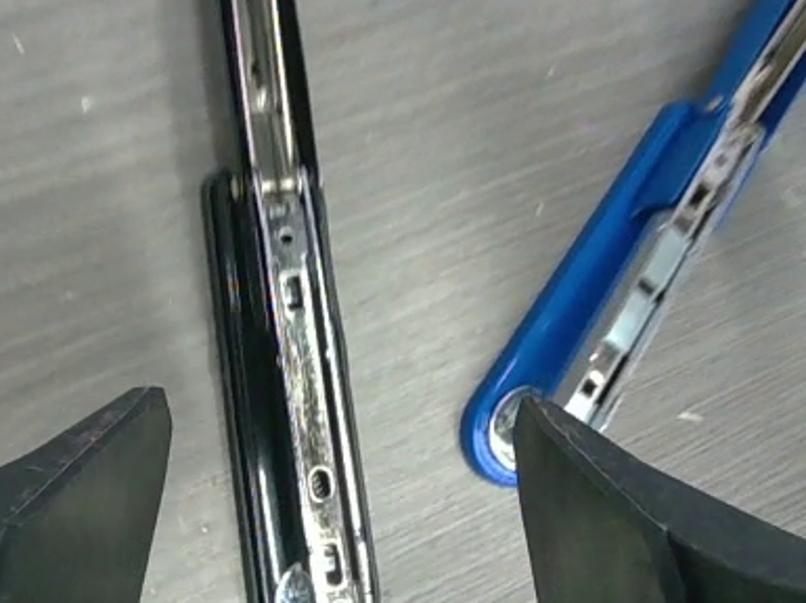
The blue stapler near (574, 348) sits 14.1 cm from the gripper's fingertips.
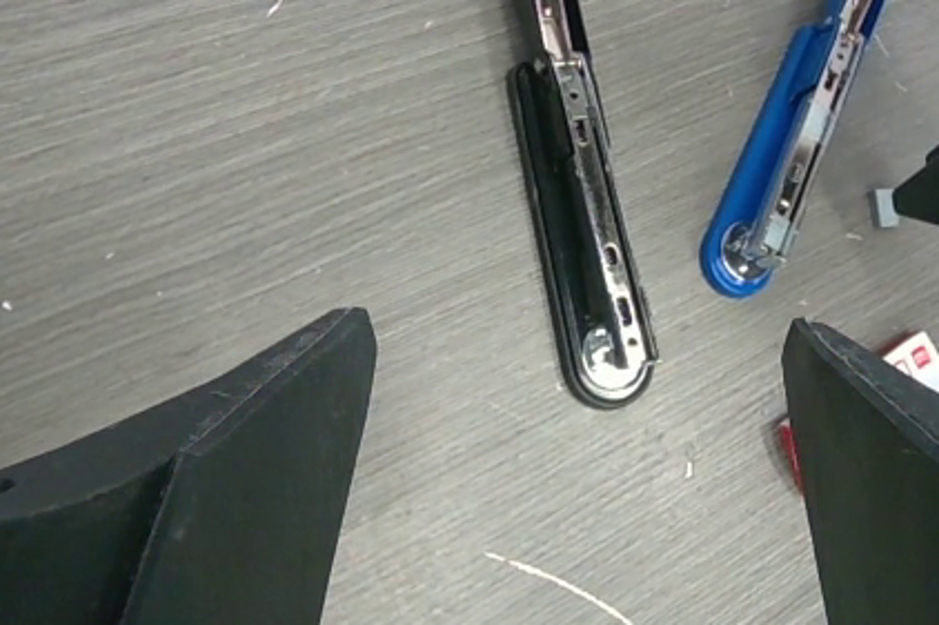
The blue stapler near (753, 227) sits 26.9 cm from the gripper's fingertips.
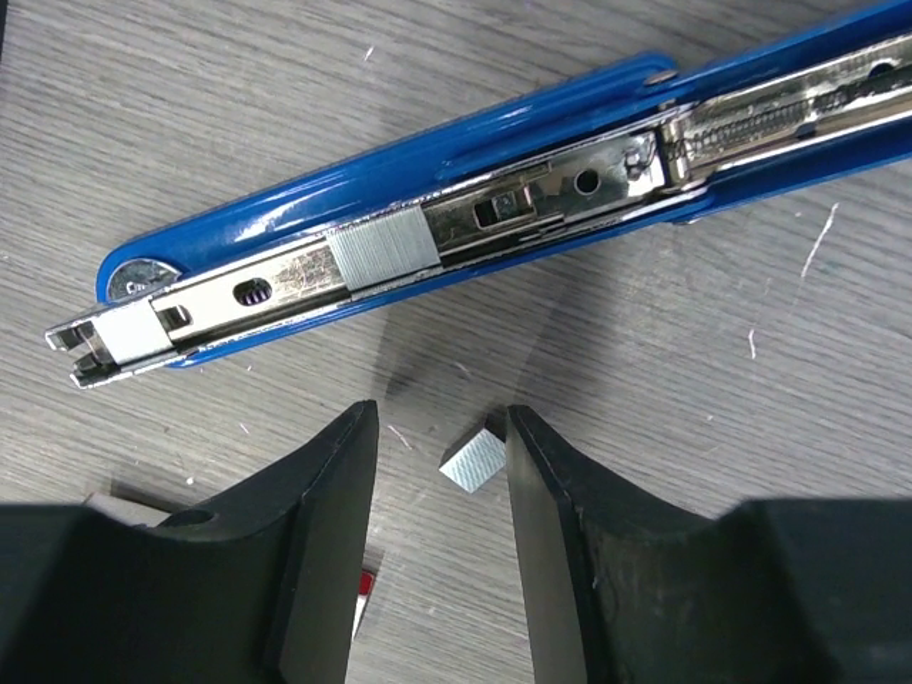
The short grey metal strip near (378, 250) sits 5.6 cm from the gripper's fingertips.
